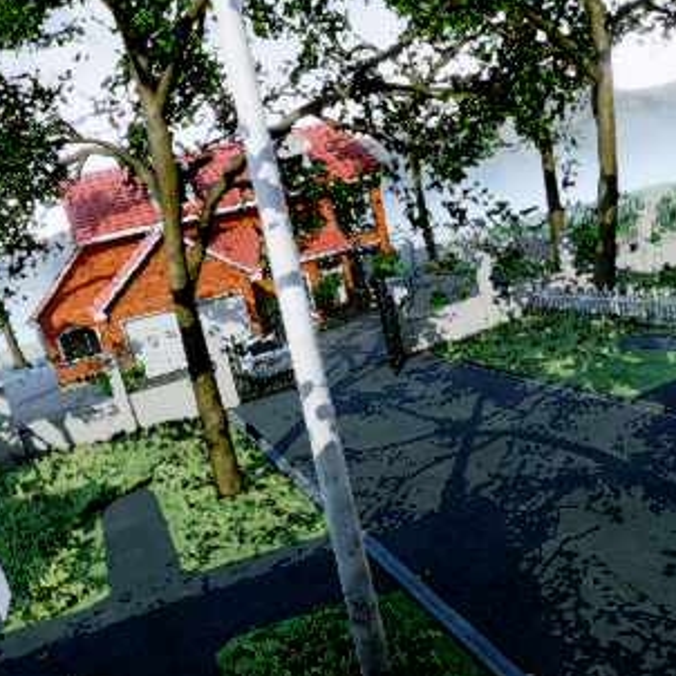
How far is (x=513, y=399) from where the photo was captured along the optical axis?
1729 centimetres

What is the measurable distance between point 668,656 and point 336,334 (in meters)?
24.8

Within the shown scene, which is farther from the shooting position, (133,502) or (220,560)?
(133,502)

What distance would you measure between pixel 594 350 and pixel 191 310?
11.3m

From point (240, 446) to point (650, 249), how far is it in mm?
17919

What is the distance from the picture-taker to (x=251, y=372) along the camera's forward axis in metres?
24.4

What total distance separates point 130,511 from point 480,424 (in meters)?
7.88

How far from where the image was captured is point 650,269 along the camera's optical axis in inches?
1089

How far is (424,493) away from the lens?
12857mm

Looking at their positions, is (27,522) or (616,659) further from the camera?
(27,522)

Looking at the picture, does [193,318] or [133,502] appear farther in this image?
[133,502]

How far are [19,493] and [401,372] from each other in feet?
37.9

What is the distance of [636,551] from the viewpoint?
9.55 metres

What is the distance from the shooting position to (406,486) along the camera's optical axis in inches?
525

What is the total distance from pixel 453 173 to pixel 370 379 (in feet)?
29.9

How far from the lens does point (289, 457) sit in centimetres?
1650

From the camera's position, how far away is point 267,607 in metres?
9.71

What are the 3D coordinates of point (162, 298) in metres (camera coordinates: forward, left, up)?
(29.06, 7.18, 1.42)

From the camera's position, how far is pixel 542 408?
1622 centimetres

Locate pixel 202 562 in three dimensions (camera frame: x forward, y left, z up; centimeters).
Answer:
(1154, 230, -382)

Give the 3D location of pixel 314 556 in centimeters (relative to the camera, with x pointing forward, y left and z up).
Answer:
(1114, 40, -355)

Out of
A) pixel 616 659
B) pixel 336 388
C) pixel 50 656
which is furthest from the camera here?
pixel 336 388

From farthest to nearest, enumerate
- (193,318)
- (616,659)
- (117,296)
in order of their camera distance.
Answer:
(117,296) > (193,318) > (616,659)
